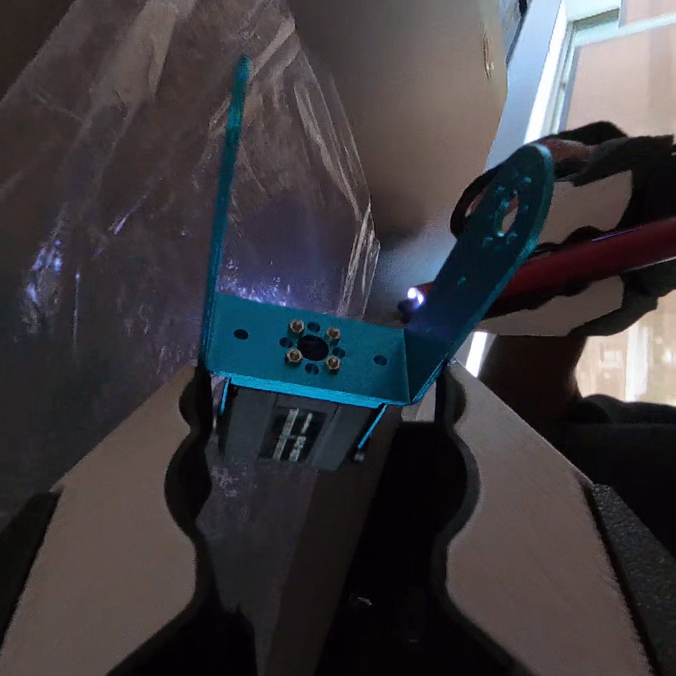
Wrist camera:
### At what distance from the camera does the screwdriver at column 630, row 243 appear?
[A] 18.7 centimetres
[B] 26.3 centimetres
B

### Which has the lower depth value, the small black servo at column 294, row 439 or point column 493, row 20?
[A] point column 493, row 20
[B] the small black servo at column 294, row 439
B

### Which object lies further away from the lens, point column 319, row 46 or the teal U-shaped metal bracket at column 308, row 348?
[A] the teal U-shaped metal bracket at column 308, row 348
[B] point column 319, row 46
B

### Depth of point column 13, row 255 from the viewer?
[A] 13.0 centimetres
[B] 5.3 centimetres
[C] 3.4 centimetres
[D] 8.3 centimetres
A

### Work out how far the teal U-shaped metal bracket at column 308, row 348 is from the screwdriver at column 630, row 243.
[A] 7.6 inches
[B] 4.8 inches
A

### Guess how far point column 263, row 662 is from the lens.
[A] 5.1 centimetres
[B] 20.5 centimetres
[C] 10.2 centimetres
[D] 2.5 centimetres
B

